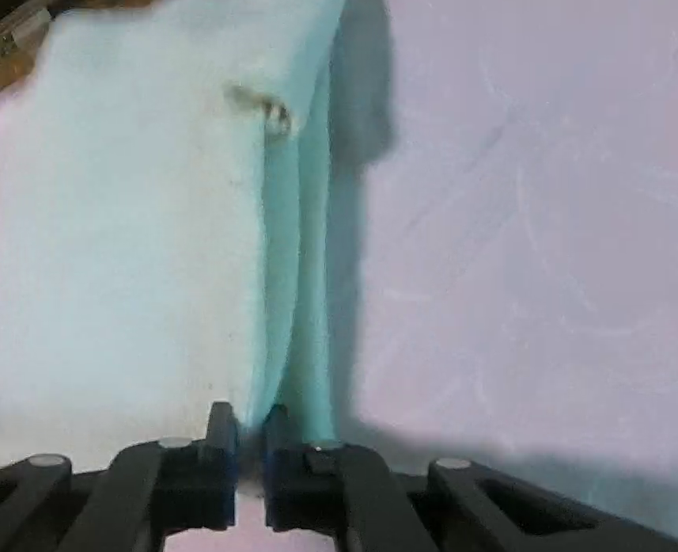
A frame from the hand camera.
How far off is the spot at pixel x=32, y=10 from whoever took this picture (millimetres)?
864 millimetres
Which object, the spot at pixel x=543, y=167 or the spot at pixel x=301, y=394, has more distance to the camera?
the spot at pixel x=543, y=167
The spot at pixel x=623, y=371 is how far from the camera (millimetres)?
134 millimetres
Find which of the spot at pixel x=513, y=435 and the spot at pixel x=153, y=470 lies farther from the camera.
the spot at pixel x=513, y=435
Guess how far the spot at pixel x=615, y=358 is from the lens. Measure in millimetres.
137 millimetres
